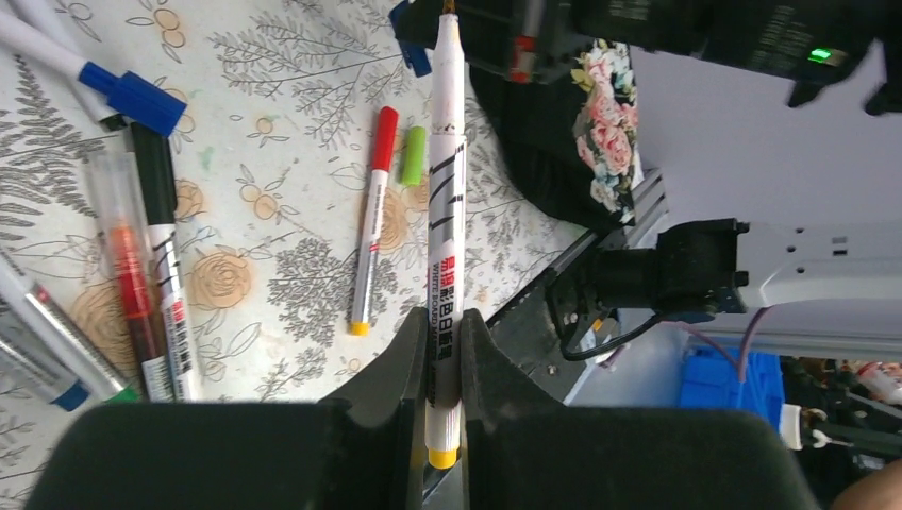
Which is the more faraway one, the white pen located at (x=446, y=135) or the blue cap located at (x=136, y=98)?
The blue cap
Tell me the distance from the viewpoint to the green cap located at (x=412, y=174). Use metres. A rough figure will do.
0.30 metres
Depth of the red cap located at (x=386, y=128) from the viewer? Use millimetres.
284 millimetres
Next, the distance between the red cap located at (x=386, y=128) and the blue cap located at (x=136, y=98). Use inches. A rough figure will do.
5 inches
